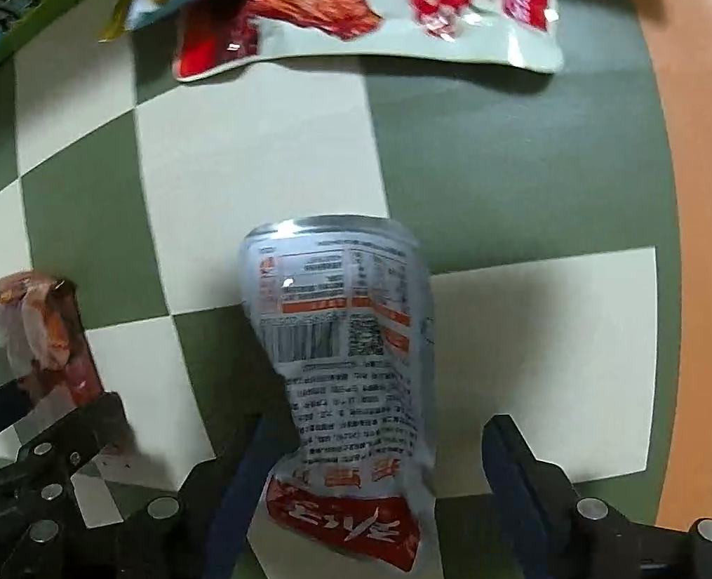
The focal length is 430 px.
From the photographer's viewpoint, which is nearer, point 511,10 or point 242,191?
point 511,10

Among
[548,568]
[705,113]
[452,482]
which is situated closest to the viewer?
[548,568]

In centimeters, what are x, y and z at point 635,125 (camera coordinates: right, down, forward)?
(9.8, -5.9, 12.2)

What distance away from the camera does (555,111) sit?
0.129 meters

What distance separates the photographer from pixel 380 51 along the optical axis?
0.128m

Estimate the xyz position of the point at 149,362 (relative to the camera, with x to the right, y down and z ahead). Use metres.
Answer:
(-0.097, 0.033, 0.185)

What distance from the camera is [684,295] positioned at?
5.05 inches

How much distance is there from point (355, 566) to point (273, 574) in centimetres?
5.1

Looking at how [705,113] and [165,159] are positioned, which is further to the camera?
[165,159]

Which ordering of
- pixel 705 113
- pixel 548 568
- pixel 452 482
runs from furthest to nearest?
pixel 452 482, pixel 705 113, pixel 548 568

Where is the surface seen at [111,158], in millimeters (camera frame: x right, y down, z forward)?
(-113, -61, 172)

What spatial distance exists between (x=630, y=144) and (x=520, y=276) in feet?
0.210

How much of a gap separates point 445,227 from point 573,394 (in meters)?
0.079

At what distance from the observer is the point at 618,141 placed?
0.125 meters

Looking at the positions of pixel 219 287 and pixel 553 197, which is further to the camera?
pixel 219 287

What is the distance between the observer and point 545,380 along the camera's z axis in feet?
0.483

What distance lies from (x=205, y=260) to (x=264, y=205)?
3.4cm

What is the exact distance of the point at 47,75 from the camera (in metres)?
0.172

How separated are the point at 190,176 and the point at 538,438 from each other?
173 mm

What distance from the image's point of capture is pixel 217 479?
0.088m

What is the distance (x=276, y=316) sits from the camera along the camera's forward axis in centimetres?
14.6

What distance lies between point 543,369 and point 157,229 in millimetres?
165

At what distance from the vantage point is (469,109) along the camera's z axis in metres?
0.137
